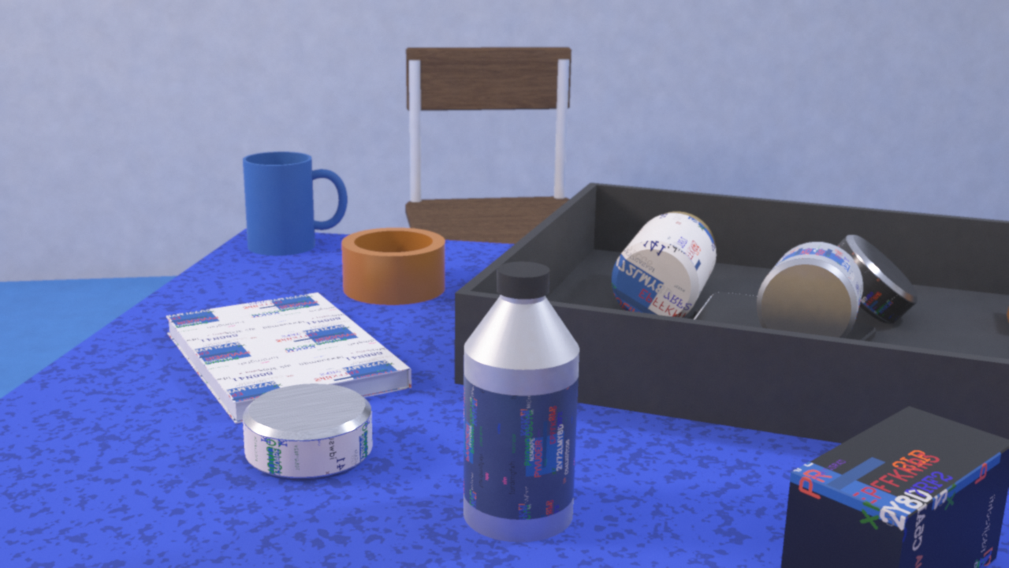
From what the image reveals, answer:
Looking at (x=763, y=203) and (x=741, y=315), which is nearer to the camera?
(x=741, y=315)

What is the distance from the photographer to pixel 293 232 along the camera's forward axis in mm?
1192

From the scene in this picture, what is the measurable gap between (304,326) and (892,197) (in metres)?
3.541

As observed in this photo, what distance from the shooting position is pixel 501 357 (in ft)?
2.058

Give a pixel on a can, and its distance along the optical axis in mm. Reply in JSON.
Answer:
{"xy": [307, 431], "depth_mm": 714}

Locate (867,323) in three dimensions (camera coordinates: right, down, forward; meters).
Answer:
(0.328, 0.036, 1.013)

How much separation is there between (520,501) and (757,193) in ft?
11.478

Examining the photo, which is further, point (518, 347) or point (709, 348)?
point (709, 348)

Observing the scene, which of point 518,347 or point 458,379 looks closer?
point 518,347

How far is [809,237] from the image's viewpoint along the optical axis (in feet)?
3.754

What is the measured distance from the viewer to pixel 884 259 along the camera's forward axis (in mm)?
1029

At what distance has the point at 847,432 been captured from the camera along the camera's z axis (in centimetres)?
78.5

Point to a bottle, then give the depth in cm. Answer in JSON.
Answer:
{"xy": [520, 412], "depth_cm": 63.2}

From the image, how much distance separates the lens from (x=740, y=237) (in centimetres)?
116.8

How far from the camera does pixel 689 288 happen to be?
97.5cm

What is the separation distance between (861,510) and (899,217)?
61.5cm

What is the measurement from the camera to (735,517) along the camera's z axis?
690 mm

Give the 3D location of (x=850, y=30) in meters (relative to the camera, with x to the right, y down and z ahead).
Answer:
(1.193, -0.875, 3.867)

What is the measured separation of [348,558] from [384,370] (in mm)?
238
